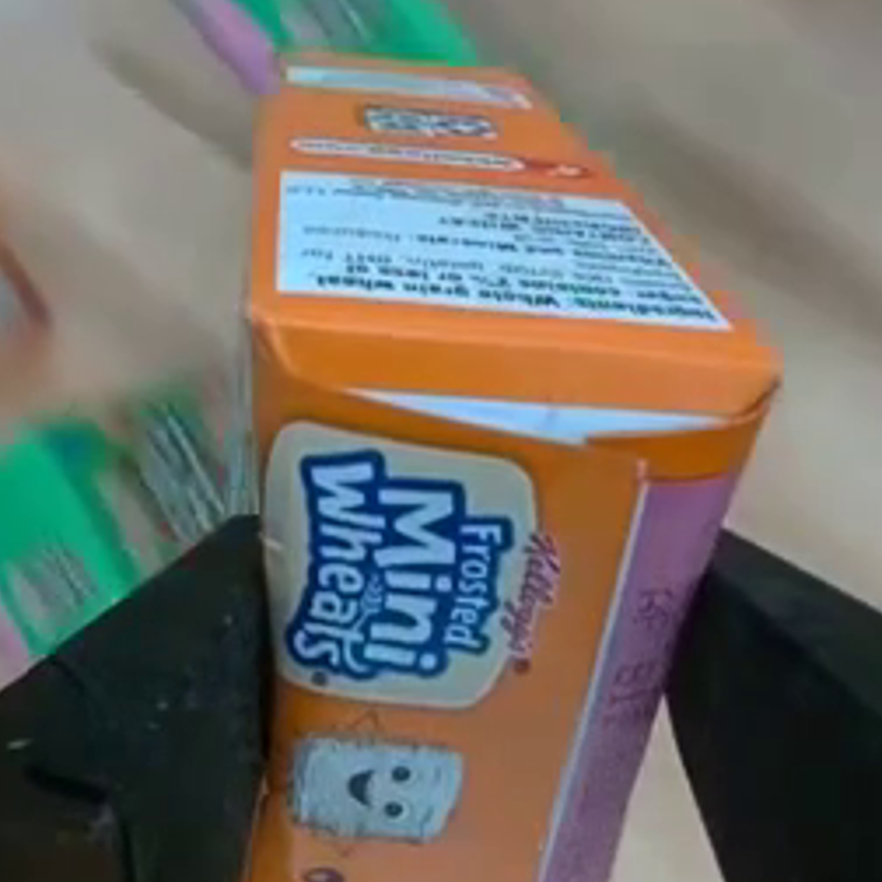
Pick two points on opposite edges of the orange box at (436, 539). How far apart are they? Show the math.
Physical span ≈ 3.5 cm
Edges: (263, 534), (711, 548)
Span in the image = √((711 - 263)² + (548 - 534)²) = 448 px
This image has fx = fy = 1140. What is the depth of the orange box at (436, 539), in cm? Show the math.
Depth = focal length · physical span / span in the image = 1140 · 3.5 / 448 = 8.9 cm
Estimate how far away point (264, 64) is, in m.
0.24
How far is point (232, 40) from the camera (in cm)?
24.5
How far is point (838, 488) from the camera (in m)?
0.34
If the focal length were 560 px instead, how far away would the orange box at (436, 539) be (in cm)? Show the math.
Depth = focal length · physical span / span in the image = 560 · 3.5 / 448 = 4.4 cm
